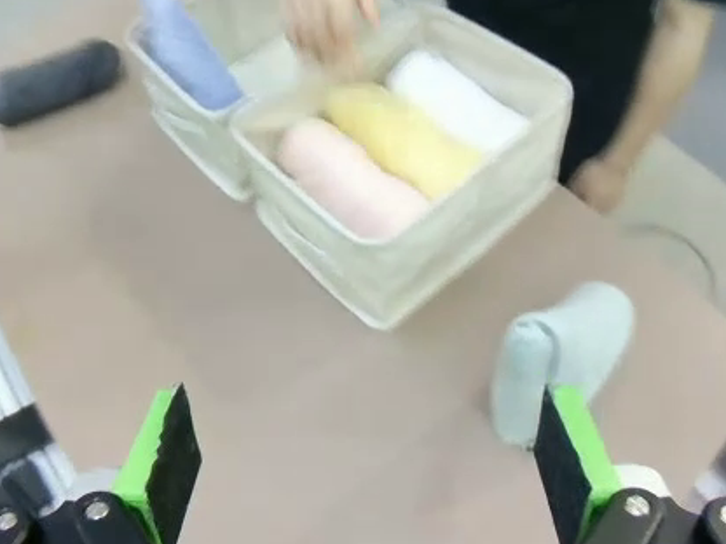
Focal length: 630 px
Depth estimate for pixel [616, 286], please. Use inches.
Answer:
approx. 24.8 inches
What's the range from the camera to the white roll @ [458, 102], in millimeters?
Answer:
approx. 669 millimeters
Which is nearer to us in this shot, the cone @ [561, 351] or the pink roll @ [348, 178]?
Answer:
the cone
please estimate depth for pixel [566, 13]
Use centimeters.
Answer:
approx. 68.2 centimeters
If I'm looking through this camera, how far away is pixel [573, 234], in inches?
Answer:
approx. 26.1 inches
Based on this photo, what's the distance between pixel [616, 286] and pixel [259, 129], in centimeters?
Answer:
approx. 40.3 centimeters
